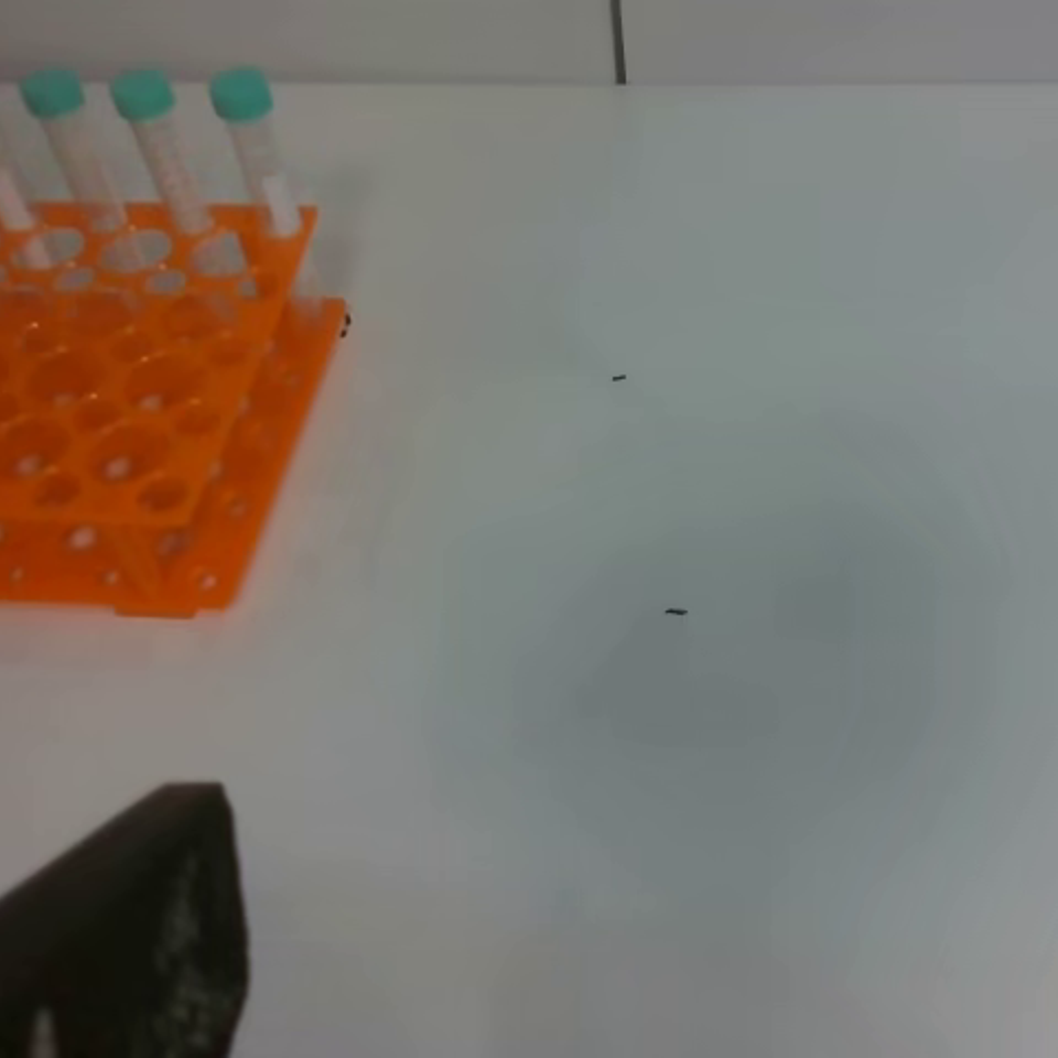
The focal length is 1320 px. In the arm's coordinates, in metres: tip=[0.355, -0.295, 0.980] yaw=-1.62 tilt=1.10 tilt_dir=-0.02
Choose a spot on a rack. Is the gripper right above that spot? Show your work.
Rack: at (104, 422)
Going straight down, the gripper lands: below the picture
Offset right in the picture ≈ -0.215 m
Offset up in the picture ≈ 0.285 m
Picture right, in the arm's axes = (cos(yaw), sin(yaw)) = (cos(-1.62), sin(-1.62)) = (-0.049, -0.999)
Picture up, in the arm's axes = (-sin(yaw), cos(yaw)) = (0.999, -0.049)
Move = offset right * picture right + offset up * picture up = -0.215 * (-0.049, -0.999) + 0.285 * (0.999, -0.049) = (0.295, 0.201) m
Goal = tip + move = (0.355, -0.295) + (0.295, 0.201) = (0.650, -0.094) m
Length of the move = sqrt(0.295^2 + 0.201^2) = 0.357 m
Lined up (within 0.02 m)? 0.357 >= 0.02, so no
